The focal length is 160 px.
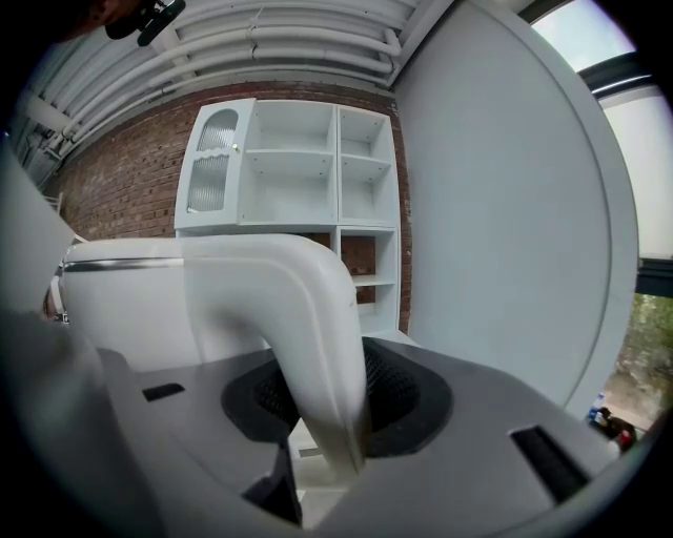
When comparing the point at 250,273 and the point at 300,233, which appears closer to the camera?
the point at 250,273

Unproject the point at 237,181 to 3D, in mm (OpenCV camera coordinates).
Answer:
(-417, -341, 543)

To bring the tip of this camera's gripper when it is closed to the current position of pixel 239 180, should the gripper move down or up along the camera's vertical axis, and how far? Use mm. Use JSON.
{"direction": "up", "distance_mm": 399}

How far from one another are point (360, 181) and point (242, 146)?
0.677 m

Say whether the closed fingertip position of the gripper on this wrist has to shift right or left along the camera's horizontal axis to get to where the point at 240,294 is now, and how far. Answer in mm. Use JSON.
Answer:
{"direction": "left", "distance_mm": 35}

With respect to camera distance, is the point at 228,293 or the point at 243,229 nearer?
the point at 228,293

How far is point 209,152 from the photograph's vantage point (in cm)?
50.1

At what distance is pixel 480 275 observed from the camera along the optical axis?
2.047 ft

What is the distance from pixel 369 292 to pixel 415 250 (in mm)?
460

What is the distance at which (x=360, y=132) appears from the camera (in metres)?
0.836

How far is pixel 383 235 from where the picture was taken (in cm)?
84.9

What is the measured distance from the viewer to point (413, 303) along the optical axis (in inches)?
44.48

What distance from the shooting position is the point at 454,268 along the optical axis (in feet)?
2.558

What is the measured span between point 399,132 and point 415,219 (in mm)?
779

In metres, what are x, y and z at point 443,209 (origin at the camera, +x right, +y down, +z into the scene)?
(0.623, -0.329, 0.827)

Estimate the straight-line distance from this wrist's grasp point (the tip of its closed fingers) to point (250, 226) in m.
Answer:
0.673

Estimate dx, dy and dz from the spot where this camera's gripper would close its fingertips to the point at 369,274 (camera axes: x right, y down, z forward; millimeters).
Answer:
(216, 18, 968)

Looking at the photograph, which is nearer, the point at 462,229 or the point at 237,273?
the point at 237,273

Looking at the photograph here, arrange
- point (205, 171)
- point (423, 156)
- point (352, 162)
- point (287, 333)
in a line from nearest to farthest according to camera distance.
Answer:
point (287, 333) < point (205, 171) < point (352, 162) < point (423, 156)

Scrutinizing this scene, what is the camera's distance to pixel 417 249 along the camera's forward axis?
107.5 centimetres

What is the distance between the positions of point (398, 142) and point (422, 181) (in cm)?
44.2

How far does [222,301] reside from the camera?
6.2 centimetres

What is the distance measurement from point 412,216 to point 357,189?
18.94 inches

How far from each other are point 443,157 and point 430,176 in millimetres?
149

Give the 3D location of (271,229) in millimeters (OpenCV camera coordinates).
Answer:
(-330, -172, 739)

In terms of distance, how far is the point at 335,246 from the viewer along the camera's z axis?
0.716 m

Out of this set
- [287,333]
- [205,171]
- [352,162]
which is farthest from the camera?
[352,162]
